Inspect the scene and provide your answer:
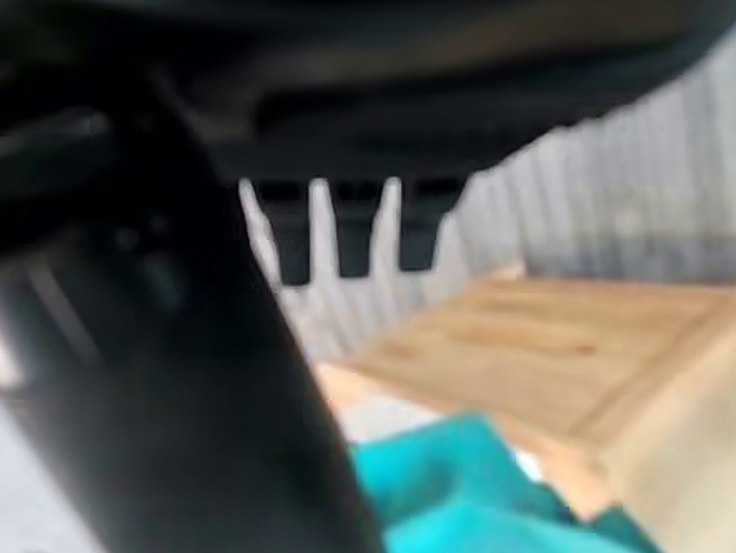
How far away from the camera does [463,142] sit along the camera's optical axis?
0.083m

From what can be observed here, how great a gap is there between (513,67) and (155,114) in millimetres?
43

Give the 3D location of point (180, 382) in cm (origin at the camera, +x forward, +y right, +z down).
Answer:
(6.2, -2.3, 1.3)

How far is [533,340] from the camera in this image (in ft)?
2.173

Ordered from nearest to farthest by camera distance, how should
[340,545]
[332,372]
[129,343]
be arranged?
[129,343]
[340,545]
[332,372]

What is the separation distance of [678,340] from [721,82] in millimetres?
331

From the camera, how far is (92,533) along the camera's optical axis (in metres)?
0.068

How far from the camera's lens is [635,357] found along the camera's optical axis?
0.553 meters

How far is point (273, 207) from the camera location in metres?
0.157

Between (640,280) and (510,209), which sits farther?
(510,209)

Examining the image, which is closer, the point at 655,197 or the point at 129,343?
the point at 129,343

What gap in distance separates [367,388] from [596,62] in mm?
651

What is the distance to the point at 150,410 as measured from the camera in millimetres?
61

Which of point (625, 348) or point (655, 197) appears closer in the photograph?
point (625, 348)

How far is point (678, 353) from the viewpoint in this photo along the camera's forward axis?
1.747 ft

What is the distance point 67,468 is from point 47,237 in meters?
0.030

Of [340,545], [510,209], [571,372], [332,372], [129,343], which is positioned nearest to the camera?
[129,343]

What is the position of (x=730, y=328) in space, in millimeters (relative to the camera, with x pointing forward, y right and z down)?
(544, 385, 56)

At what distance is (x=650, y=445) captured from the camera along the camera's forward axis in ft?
1.491

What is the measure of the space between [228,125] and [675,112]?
0.781 m

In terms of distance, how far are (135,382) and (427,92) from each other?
51 millimetres

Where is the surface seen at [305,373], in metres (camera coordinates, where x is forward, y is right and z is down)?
(0.078, -0.010, 0.015)

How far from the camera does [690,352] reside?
528 mm
